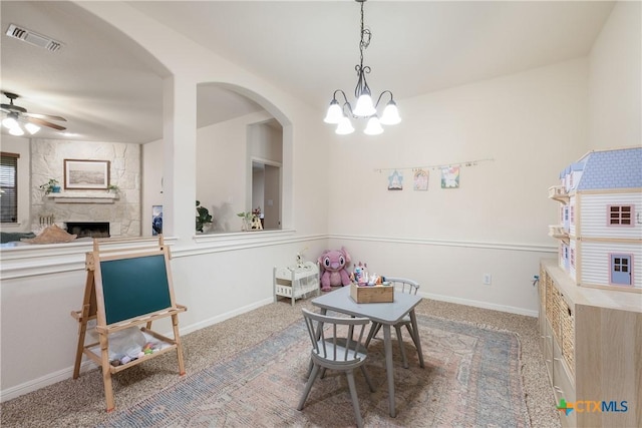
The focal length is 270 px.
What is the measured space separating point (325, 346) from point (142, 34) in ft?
9.06

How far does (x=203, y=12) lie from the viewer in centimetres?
220

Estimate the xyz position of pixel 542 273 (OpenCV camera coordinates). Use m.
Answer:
(1.85, 0.50, 2.27)

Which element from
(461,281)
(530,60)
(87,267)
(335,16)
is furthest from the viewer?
(461,281)

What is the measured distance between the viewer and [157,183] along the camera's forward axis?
6.09 m

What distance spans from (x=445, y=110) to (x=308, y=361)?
3.30 m

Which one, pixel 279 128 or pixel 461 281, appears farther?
pixel 279 128

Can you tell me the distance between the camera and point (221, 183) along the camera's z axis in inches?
193

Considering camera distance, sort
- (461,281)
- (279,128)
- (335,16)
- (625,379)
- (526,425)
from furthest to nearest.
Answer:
(279,128) > (461,281) > (335,16) > (526,425) > (625,379)

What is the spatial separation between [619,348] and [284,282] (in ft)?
9.85

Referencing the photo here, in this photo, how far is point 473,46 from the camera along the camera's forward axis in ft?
8.45

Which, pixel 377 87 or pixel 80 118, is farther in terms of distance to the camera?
pixel 80 118

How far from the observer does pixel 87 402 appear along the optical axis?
163 centimetres

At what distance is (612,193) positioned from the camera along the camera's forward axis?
1311 mm

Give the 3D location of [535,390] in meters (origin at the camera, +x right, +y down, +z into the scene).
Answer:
(1.38, 1.14, 1.75)

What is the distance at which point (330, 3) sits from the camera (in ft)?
6.73

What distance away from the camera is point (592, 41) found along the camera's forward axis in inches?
97.3

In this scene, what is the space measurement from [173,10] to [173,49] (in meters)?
0.32

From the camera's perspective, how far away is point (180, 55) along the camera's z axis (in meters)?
2.47

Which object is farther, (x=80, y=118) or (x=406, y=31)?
(x=80, y=118)

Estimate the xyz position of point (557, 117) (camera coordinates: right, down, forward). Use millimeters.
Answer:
(2487, -1014, 2852)

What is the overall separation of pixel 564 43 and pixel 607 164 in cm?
196

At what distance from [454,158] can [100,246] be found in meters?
3.73
